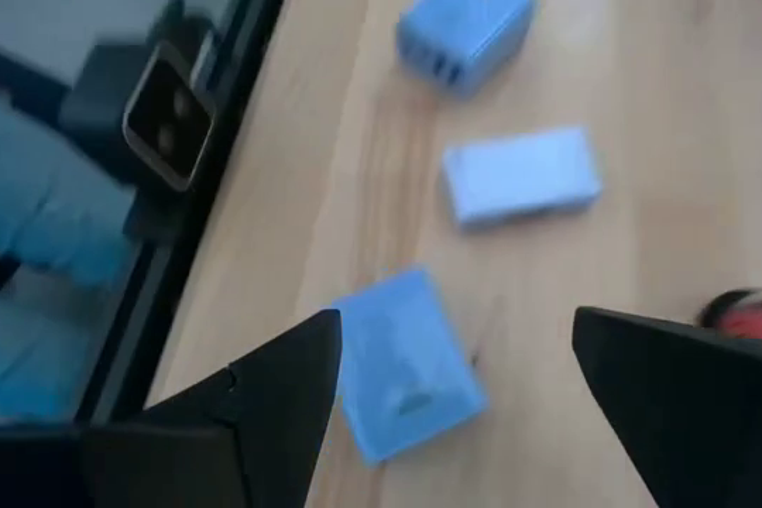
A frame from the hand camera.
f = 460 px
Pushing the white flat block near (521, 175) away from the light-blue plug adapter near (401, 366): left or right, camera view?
right
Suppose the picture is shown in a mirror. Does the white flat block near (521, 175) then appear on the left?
yes
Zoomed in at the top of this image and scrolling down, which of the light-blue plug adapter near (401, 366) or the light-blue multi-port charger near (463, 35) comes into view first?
the light-blue multi-port charger
